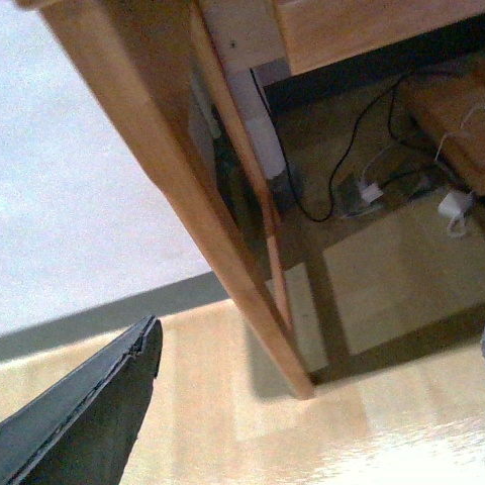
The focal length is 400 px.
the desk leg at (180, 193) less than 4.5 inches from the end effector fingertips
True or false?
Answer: false
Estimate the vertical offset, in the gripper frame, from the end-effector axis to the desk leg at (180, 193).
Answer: 2.5 inches down
